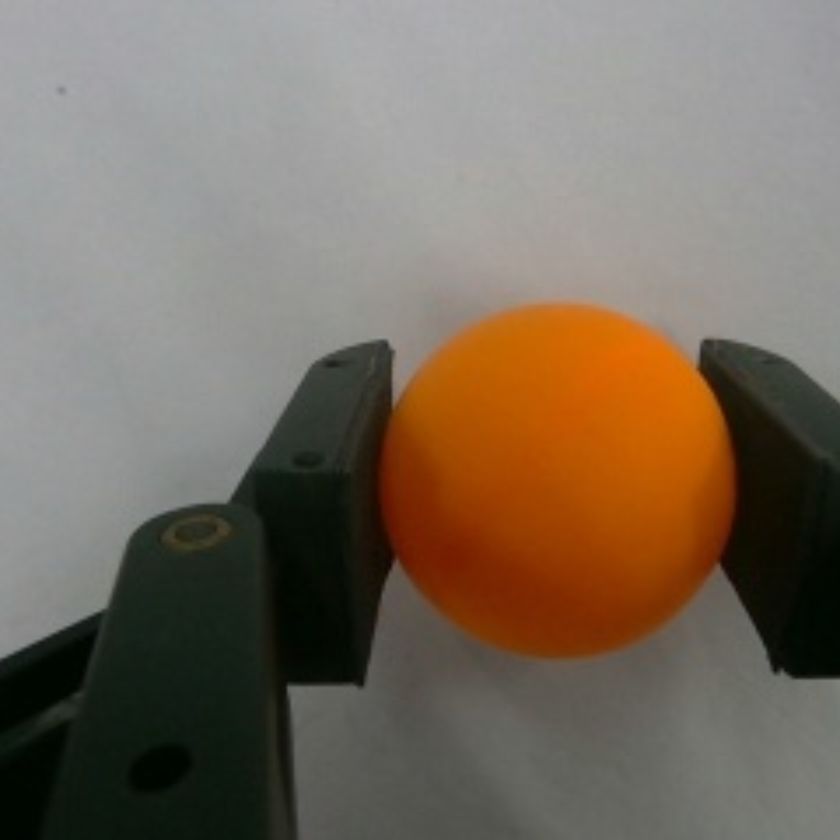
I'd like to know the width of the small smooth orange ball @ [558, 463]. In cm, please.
4.0 cm.
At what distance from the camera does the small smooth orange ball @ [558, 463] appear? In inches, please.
3.2 in.
